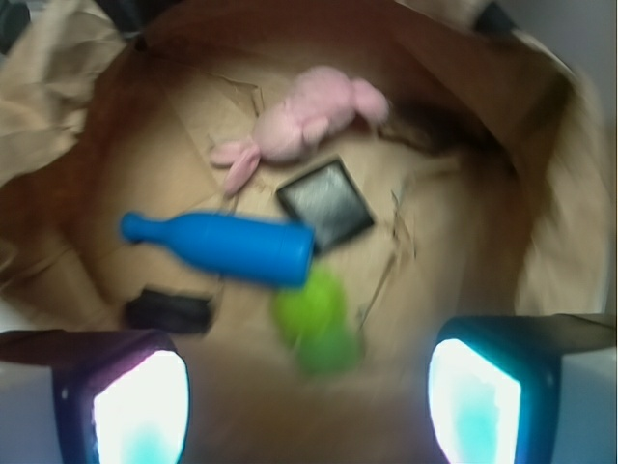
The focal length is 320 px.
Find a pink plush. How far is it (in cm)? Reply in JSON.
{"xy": [323, 101], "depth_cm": 19.5}
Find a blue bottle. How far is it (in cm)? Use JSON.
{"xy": [263, 251], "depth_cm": 17.7}
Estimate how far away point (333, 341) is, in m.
0.19
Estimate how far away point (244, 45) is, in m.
0.22
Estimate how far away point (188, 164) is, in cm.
21.9
